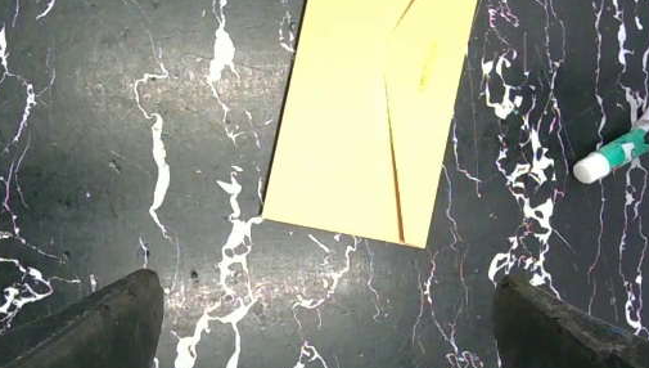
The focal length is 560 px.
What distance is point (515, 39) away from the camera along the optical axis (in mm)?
373

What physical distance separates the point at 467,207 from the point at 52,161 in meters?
0.248

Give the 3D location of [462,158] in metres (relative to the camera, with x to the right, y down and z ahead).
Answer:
(0.090, -0.016, 0.363)

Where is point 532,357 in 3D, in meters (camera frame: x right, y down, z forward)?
(0.045, 0.037, 0.116)

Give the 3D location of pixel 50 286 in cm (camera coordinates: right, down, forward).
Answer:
(-13.4, 5.0, 27.2)

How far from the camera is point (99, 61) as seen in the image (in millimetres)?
274

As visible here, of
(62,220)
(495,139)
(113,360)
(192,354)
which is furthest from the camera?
(495,139)

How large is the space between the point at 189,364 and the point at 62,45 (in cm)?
17.5

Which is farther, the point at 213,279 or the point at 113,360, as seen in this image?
the point at 213,279

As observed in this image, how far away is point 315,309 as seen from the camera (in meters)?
0.329

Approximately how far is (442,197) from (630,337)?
262 mm

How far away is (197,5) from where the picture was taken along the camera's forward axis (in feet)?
0.954

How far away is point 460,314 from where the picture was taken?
37.2 centimetres

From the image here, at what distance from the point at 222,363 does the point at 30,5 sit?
0.205m

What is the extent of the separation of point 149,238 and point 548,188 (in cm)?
27.4

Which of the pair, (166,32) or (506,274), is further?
(506,274)

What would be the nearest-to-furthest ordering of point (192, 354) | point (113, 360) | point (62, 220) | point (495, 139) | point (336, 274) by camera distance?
point (113, 360) < point (62, 220) < point (192, 354) < point (336, 274) < point (495, 139)

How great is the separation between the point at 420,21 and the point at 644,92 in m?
0.210

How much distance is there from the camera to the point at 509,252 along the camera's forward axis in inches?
15.17

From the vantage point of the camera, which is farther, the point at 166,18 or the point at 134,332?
the point at 166,18

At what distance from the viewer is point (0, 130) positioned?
0.852ft

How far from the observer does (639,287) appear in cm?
44.3

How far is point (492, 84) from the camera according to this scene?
0.369 m
